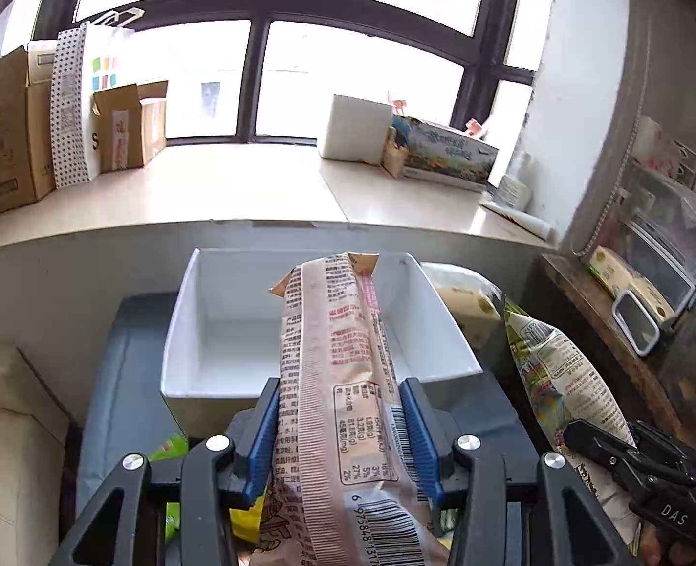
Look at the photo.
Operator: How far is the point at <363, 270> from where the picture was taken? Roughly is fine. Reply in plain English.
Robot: The depth of the point at <363, 270> is 6 in.
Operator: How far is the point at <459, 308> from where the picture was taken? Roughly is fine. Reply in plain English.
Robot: The depth of the point at <459, 308> is 16 in.
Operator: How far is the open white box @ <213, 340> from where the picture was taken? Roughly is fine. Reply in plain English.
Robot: The depth of the open white box @ <213, 340> is 15 in.
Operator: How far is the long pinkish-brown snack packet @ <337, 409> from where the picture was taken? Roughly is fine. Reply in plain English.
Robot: The depth of the long pinkish-brown snack packet @ <337, 409> is 4 in.
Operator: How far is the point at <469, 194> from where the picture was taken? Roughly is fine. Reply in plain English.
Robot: The depth of the point at <469, 194> is 30 in.
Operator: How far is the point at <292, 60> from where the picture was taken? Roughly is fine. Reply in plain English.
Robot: The depth of the point at <292, 60> is 28 in.
